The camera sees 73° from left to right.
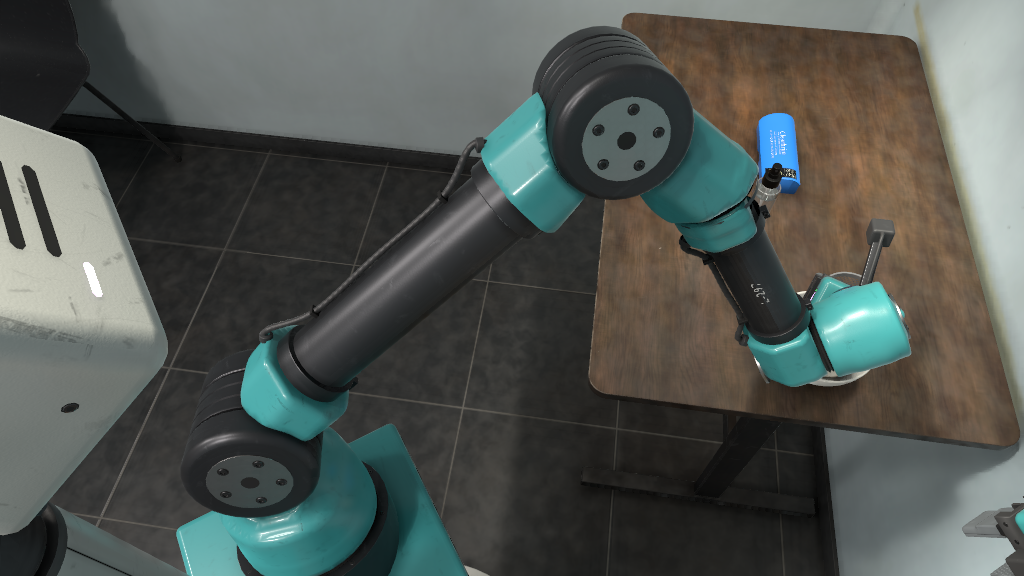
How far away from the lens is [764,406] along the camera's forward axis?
1006 millimetres

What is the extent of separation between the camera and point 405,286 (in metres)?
0.594

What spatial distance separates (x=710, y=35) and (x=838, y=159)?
398 millimetres

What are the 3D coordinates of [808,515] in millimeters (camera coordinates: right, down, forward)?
(693, 532, 1629)

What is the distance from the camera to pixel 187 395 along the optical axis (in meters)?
1.833

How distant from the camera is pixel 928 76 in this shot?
1400mm

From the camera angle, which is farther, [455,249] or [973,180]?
[973,180]

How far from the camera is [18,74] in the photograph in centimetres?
185.7

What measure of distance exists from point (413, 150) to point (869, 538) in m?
1.631

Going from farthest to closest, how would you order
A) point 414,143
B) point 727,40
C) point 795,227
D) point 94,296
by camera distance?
point 414,143
point 727,40
point 795,227
point 94,296

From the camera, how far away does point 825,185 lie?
4.060ft

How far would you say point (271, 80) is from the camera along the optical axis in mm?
2075

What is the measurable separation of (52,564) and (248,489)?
0.418m

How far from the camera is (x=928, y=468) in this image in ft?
4.023

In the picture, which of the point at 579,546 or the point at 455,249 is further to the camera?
the point at 579,546

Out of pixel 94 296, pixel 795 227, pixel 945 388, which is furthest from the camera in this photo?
pixel 795 227

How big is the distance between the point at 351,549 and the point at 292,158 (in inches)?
70.14

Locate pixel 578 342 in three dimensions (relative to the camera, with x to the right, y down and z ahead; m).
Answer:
(0.183, 0.150, 1.918)

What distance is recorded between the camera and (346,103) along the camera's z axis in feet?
6.918

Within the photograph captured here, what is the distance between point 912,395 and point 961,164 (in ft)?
1.599

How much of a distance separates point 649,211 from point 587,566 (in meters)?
0.867

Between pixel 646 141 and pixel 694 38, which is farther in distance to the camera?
pixel 694 38

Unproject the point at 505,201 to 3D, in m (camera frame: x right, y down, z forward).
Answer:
(-0.005, -0.069, 0.552)
